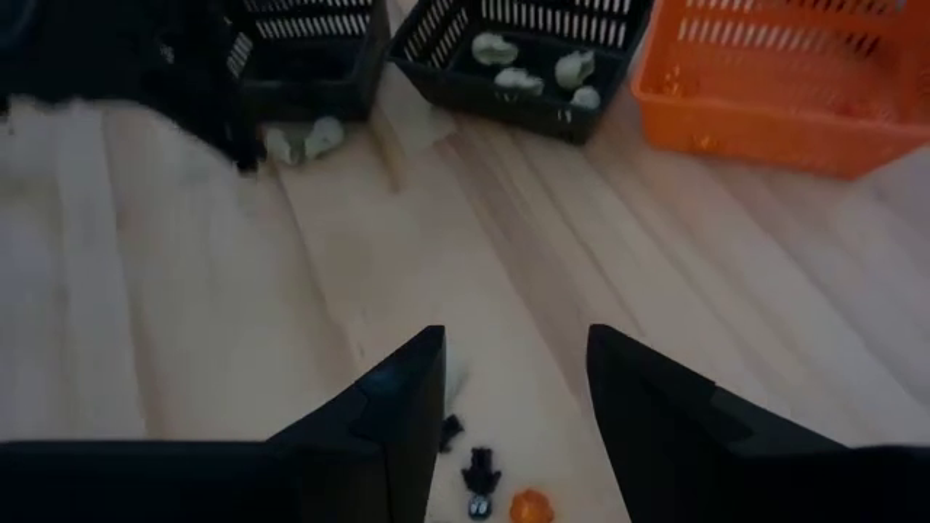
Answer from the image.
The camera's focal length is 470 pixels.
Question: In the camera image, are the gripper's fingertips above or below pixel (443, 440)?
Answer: In the camera image, the gripper's fingertips are above pixel (443, 440).

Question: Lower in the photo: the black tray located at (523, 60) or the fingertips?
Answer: In the photo, the fingertips appear lower than the black tray located at (523, 60).

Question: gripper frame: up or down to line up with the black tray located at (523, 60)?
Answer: In the gripper frame, the vertical direction toward the black tray located at (523, 60) is up.

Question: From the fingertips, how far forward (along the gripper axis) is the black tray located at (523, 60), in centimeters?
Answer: Measured along the approach axis, the fingertips are short of the black tray located at (523, 60) by 29 cm.

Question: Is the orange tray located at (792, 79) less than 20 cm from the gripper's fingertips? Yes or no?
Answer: No

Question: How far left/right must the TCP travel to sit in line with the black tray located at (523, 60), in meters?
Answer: Laterally, the black tray located at (523, 60) lies away from the gripper tips by 0.03 m right.

